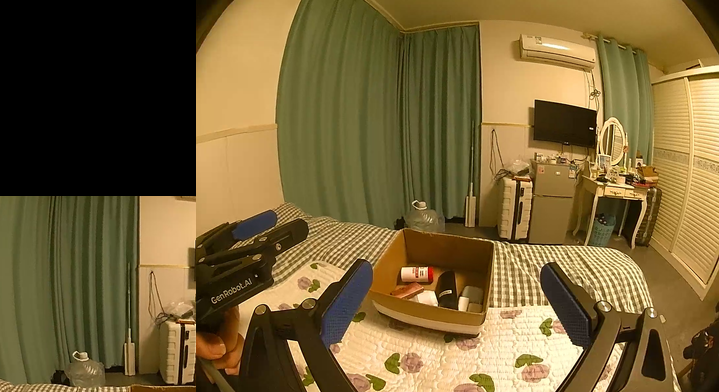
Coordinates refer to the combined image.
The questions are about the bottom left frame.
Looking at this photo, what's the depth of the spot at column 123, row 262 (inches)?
88.1 in

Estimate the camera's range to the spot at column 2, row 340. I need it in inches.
52.6 in

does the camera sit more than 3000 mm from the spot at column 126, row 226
no

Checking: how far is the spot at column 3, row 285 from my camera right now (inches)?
55.3 in

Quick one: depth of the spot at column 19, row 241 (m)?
1.597 m

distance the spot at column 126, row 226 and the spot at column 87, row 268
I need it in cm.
60.2 cm

